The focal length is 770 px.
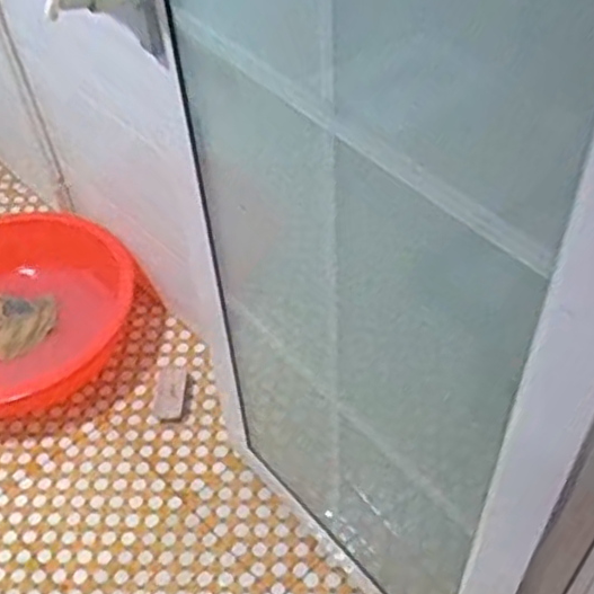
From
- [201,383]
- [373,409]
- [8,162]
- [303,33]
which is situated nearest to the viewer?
[303,33]

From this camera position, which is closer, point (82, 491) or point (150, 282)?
point (82, 491)

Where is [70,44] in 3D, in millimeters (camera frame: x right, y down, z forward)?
(-424, -467, 1511)

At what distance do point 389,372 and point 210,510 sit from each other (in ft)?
1.53

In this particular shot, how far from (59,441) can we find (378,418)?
27.97 inches

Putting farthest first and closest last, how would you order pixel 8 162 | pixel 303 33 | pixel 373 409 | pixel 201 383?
pixel 8 162
pixel 201 383
pixel 373 409
pixel 303 33

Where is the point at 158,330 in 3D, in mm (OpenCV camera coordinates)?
(-340, 86, 1902)

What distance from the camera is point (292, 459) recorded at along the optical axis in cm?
164.2

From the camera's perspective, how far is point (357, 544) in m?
1.50

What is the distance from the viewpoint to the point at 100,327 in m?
1.90

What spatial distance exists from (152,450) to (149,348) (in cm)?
28.9

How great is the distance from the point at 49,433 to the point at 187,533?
0.41 metres

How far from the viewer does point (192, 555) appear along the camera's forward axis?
1508mm

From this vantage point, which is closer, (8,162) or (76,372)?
(76,372)

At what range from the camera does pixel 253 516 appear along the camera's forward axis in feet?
5.11

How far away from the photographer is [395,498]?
158.9cm

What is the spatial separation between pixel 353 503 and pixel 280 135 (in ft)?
3.01

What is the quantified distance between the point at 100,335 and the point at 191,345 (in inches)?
9.26

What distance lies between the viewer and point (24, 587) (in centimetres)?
148.7

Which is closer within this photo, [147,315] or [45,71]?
[45,71]

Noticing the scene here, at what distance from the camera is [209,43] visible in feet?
2.86

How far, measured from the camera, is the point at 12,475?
5.430ft

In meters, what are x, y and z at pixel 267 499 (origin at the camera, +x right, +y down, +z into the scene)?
(-0.061, 0.422, 1.573)
